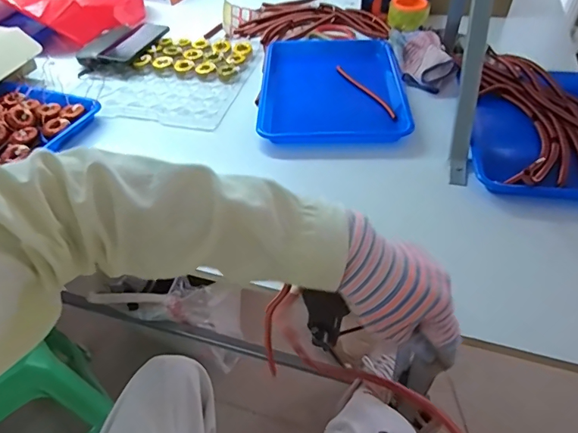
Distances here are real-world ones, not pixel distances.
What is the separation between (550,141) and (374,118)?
0.269 m

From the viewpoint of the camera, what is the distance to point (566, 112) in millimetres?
694

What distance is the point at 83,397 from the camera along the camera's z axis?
86.6 centimetres

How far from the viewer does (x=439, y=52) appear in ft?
2.515

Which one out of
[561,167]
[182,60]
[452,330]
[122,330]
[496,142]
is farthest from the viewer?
[122,330]

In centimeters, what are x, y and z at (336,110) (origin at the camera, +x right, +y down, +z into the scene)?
(8.3, -18.4, 75.7)

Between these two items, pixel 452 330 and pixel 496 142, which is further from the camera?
pixel 496 142

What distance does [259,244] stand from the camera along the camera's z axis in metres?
0.285

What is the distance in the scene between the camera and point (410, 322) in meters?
0.288

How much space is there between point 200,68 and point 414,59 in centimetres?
41.8

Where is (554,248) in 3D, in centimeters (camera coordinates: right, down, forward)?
(33.4, 4.0, 54.6)

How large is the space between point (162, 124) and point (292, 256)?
21.58 inches

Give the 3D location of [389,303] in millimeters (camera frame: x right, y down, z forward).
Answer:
(66, 58, 286)

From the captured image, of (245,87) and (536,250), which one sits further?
(245,87)

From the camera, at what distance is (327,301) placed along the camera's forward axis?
407 millimetres

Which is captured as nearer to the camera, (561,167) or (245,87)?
(561,167)

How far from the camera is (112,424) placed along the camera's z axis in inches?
23.83

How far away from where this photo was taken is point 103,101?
0.782 meters

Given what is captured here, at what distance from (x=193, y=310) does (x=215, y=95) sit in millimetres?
499

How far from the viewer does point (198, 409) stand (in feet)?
2.080

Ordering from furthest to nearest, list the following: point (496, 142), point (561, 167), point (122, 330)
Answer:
point (122, 330)
point (496, 142)
point (561, 167)

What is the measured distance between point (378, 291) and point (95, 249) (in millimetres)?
183

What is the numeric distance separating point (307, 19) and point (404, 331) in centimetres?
86.0
